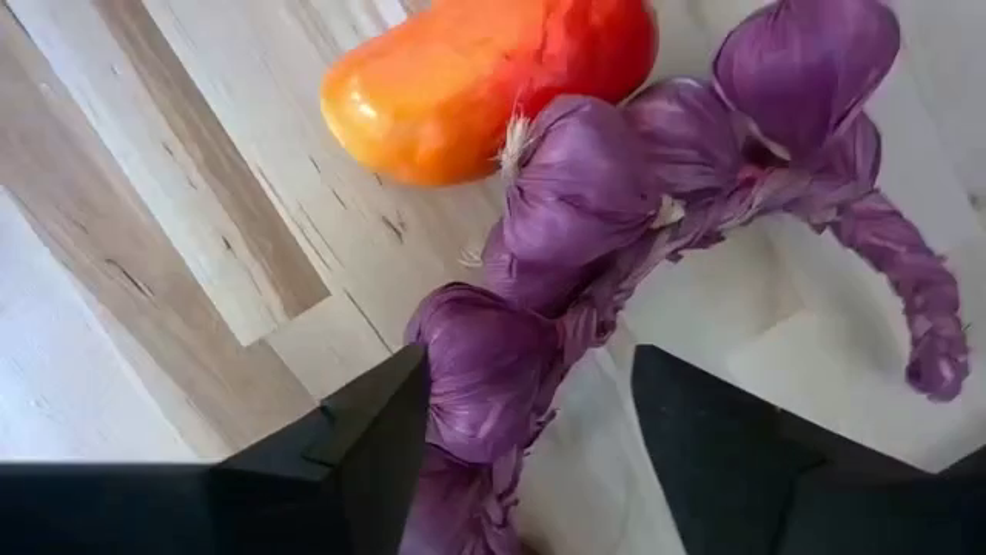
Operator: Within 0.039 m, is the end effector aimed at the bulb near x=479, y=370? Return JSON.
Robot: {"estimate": true}
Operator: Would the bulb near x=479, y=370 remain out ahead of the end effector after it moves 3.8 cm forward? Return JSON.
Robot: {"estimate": false}
